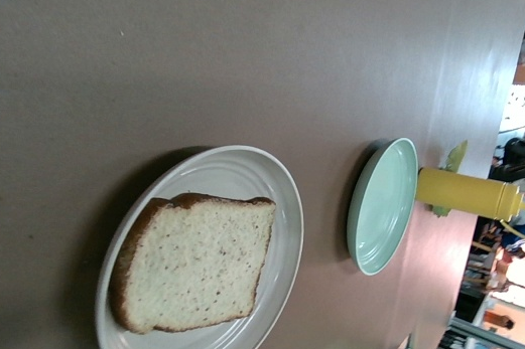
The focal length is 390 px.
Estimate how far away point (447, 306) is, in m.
1.412
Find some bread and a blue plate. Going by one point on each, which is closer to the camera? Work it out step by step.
Bread: pixel (191, 255), depth ≈ 27.3 cm
Blue plate: pixel (382, 203), depth ≈ 59.0 cm
Comparison: 27.3 < 59.0
Answer: bread
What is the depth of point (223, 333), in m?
0.338
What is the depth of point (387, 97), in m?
0.517
